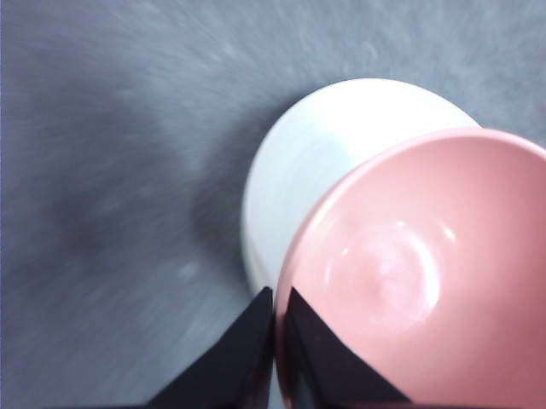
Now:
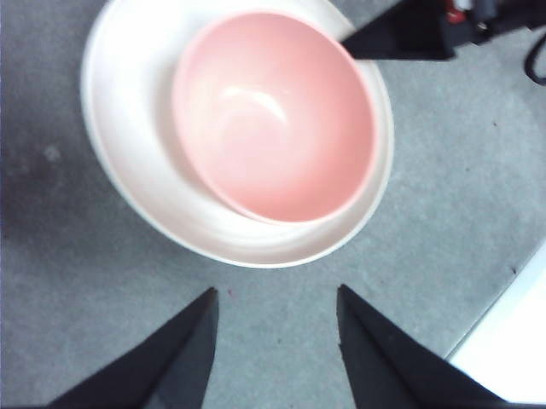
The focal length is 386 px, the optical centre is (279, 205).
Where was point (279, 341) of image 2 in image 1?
out of view
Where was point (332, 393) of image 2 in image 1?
out of view
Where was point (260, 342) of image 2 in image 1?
out of view
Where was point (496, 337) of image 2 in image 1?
out of view
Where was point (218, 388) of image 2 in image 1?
out of view
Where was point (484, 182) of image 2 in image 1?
out of view
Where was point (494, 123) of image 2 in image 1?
out of view
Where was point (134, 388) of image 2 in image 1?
on the gripper
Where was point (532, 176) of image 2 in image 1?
out of view
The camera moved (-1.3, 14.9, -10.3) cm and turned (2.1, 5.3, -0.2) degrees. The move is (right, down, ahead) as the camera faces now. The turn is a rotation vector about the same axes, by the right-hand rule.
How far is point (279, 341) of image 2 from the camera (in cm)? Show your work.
Match in image 1: out of view, so can't triangulate
Estimated depth ~ 27.3 cm
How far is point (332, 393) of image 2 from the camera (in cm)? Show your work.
Match in image 1: out of view, so can't triangulate
Estimated depth ~ 27.6 cm
